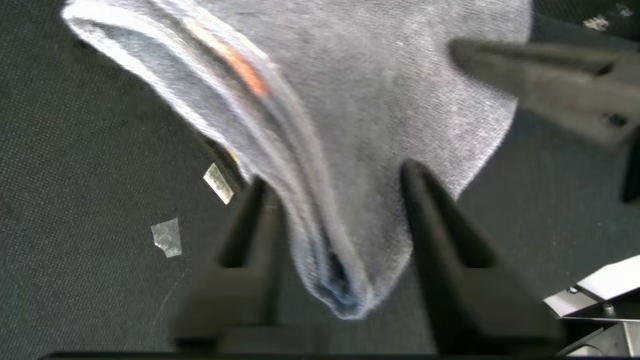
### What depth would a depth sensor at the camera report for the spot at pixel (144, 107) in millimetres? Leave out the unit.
194

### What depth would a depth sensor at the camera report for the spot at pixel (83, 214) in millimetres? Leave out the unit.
200

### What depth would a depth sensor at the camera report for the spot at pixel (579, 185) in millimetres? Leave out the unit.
302

